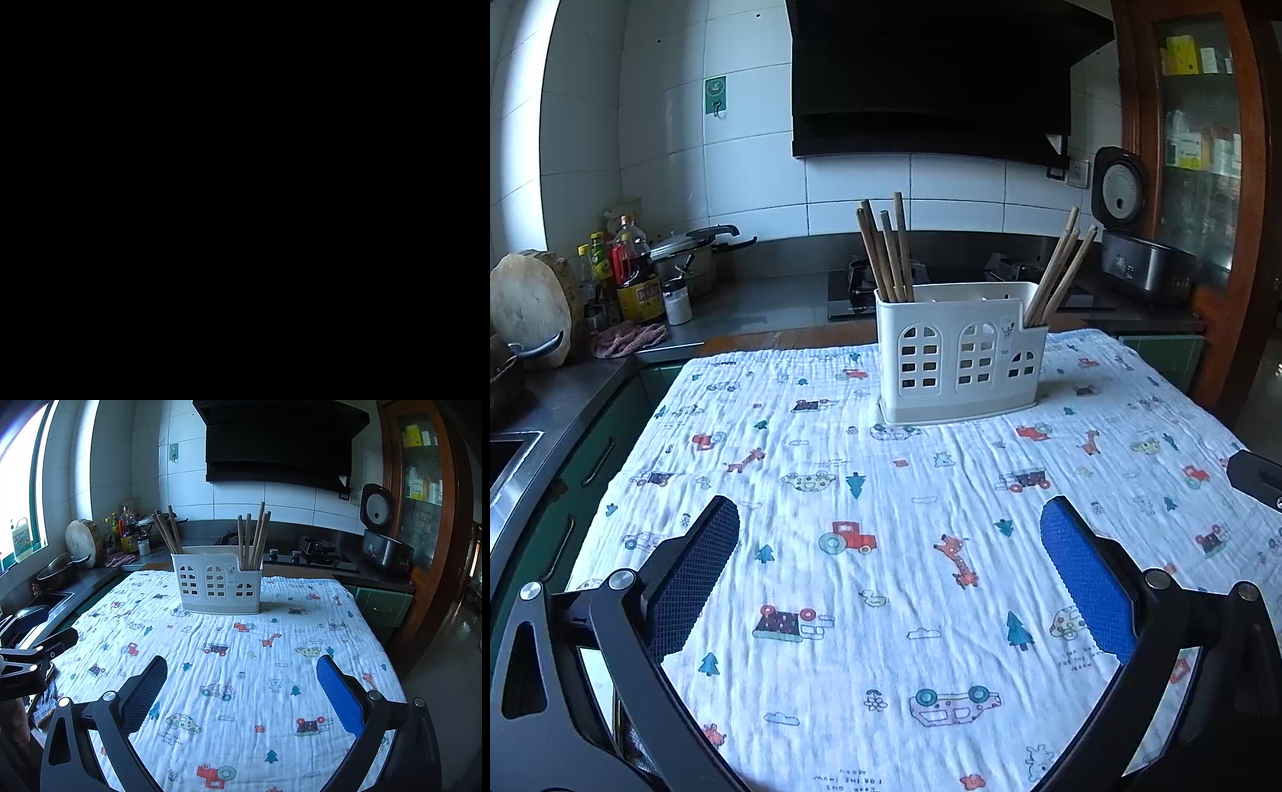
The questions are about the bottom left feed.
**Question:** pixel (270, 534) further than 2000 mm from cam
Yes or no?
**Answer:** no

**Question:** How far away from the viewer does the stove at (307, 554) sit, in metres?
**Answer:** 0.879 m

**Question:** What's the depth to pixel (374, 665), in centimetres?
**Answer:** 27.8 cm

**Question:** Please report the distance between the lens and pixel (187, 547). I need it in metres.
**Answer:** 0.407 m

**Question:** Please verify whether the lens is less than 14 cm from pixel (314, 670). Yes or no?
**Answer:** no

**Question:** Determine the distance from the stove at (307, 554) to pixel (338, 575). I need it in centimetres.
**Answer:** 23.2 cm

